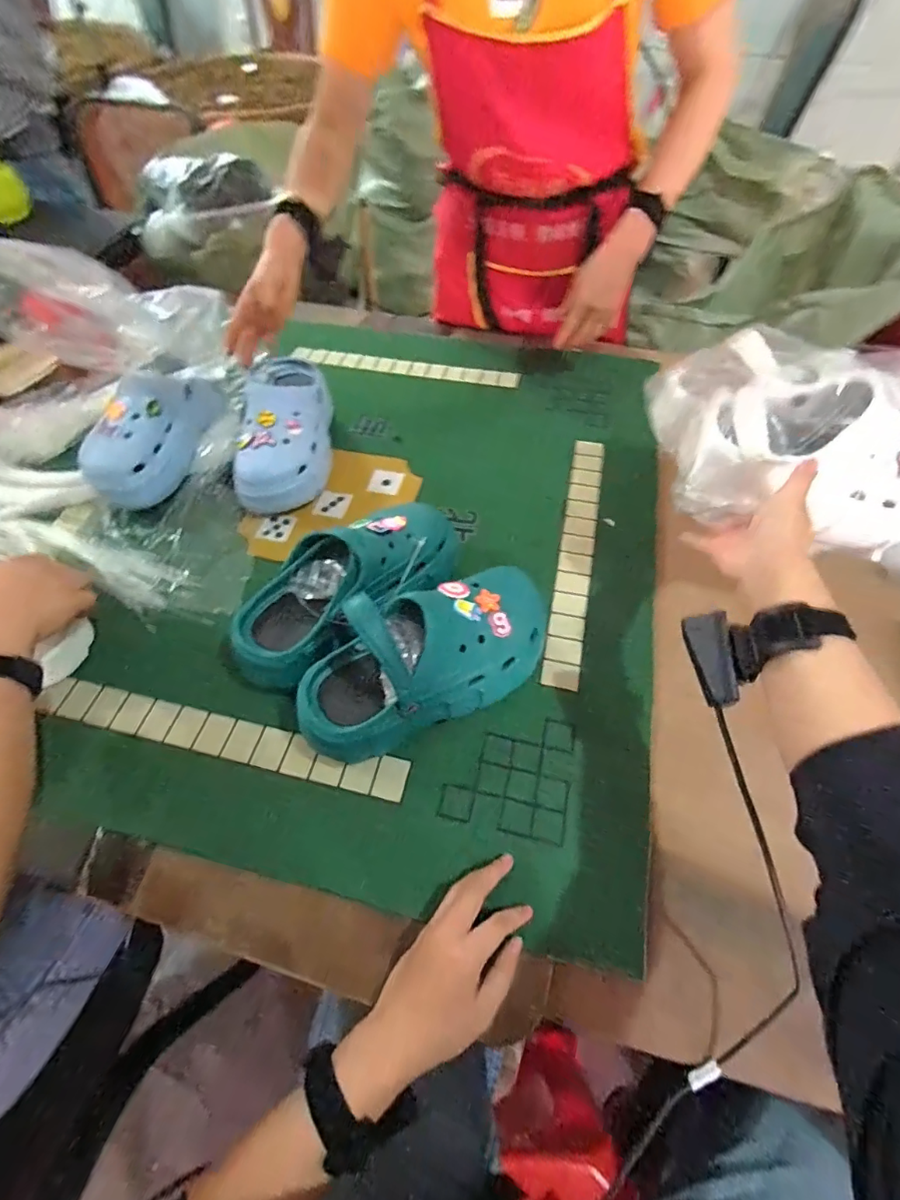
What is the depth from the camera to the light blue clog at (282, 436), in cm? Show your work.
Opposite edges: (290, 357), (273, 516)
True span across the view ~ 22.4 cm
Span in the image = sqrt((290 - 273)**2 + (516 - 357)**2) = 160 px
Focal length ~ 510 px
Distance from the camera = focal length * true span / span in the image = 510 * 22.4 / 160 = 71.4 cm
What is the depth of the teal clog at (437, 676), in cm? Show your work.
Opposite edges: (295, 715), (544, 602)
True span across the view ~ 26.1 cm
Span in the image = sqrt((544 - 295)**2 + (715 - 602)**2) = 273 px
Distance from the camera = focal length * true span / span in the image = 510 * 26.1 / 273 = 48.8 cm
